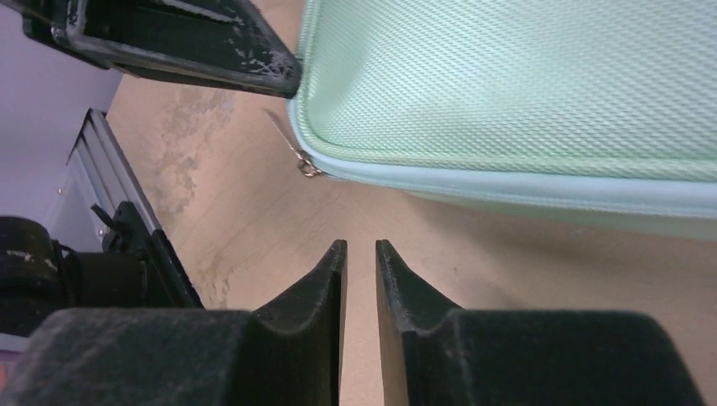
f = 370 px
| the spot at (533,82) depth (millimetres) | 101 |
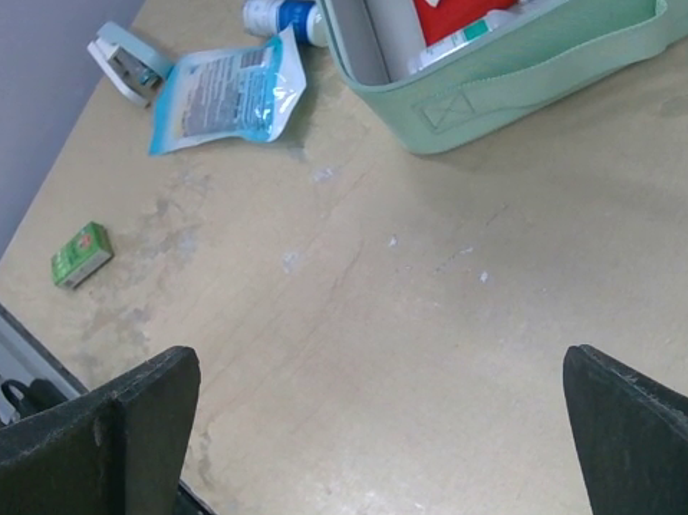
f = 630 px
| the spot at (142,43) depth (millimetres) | 598 |
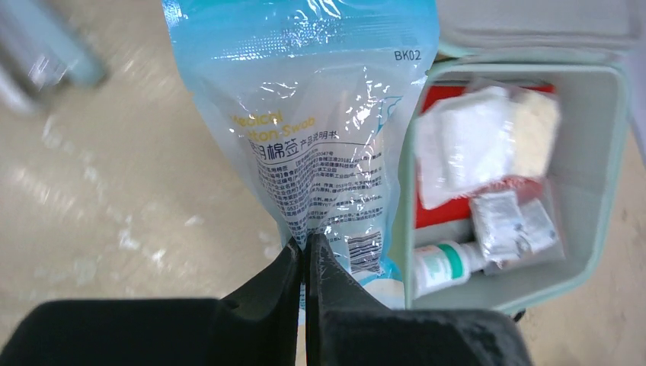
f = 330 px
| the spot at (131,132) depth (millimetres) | 231 |
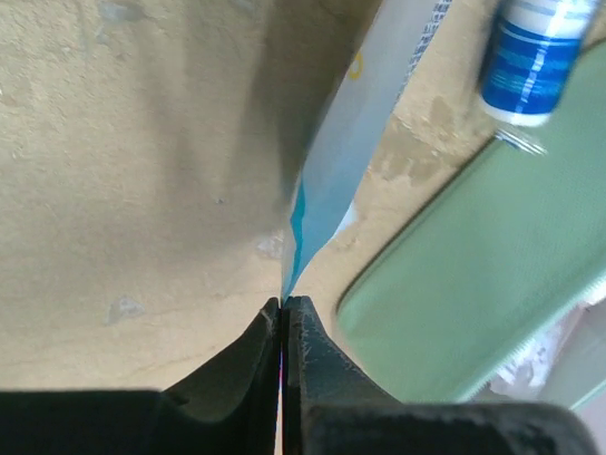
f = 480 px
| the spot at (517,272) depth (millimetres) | 210 |
